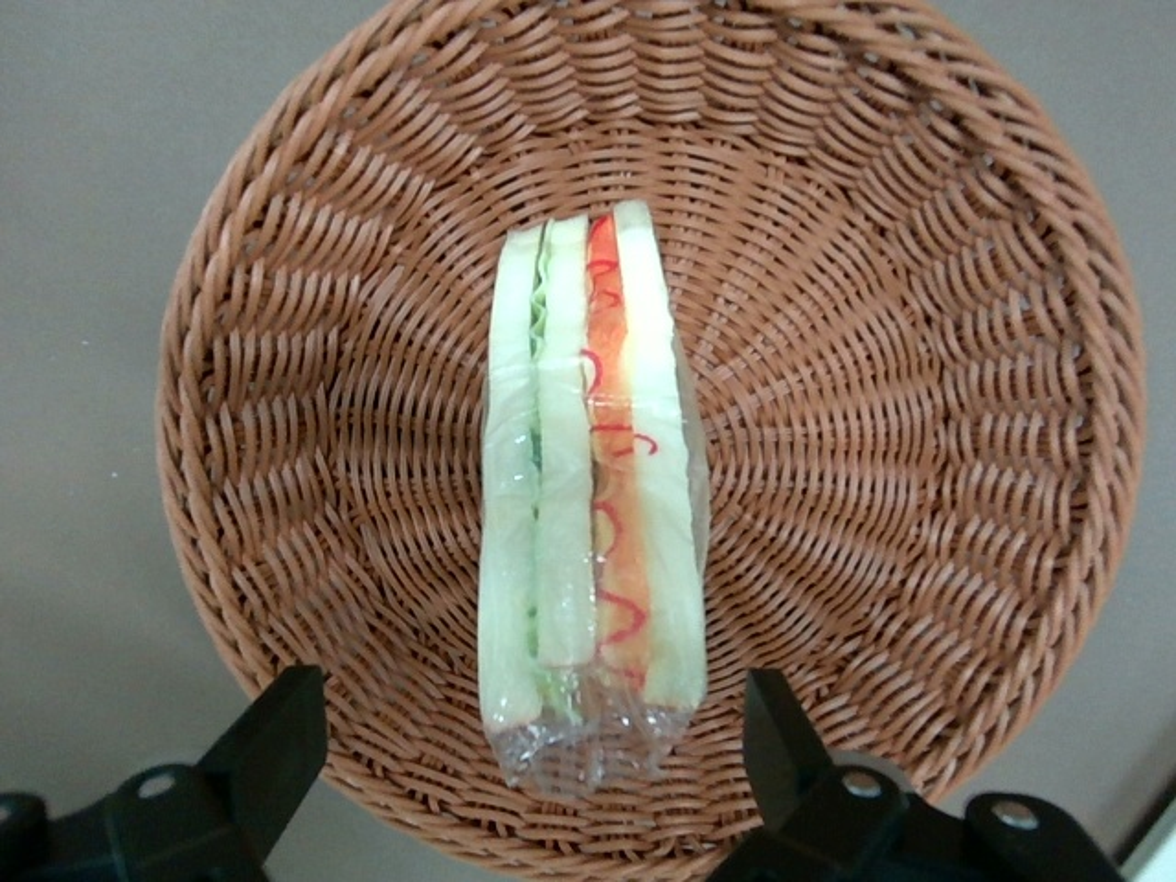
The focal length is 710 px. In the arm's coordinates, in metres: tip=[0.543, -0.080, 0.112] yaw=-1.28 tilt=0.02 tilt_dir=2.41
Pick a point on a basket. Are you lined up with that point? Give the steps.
Basket: at (882, 441)
Going straight down, the gripper lands at: (539, 678)
Offset right in the image ≈ 0.112 m
Offset up in the image ≈ 0.037 m
Image right, in the arm's axes = (cos(yaw), sin(yaw)) = (cos(-1.28), sin(-1.28)) = (0.287, -0.958)
Image up, in the arm's axes = (-sin(yaw), cos(yaw)) = (0.958, 0.287)
Move = offset right × image right + offset up × image up = 0.112 × (0.287, -0.958) + 0.037 × (0.958, 0.287) = (0.068, -0.097) m
Target = tip + move = (0.543, -0.080) + (0.068, -0.097) = (0.611, -0.177) m
Distance to move = √(0.068² + (-0.097)²) = 0.118 m
Lined up (within 0.02 m)? 0.118 ≥ 0.02, so no
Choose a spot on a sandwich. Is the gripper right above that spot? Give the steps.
Sandwich: at (588, 497)
Going straight down, the gripper lands at: (539, 678)
Offset right in the image ≈ 0.011 m
Offset up in the image ≈ 0.041 m
Image right, in the arm's axes = (cos(yaw), sin(yaw)) = (cos(-1.28), sin(-1.28)) = (0.287, -0.958)
Image up, in the arm's axes = (-sin(yaw), cos(yaw)) = (0.958, 0.287)
Move = offset right × image right + offset up × image up = 0.011 × (0.287, -0.958) + 0.041 × (0.958, 0.287) = (0.042, 0.001) m
Target = tip + move = (0.543, -0.080) + (0.042, 0.001) = (0.585, -0.079) m
Distance to move = √(0.042² + 0.001²) = 0.042 m
Lined up (within 0.02 m)? 0.042 ≥ 0.02, so no
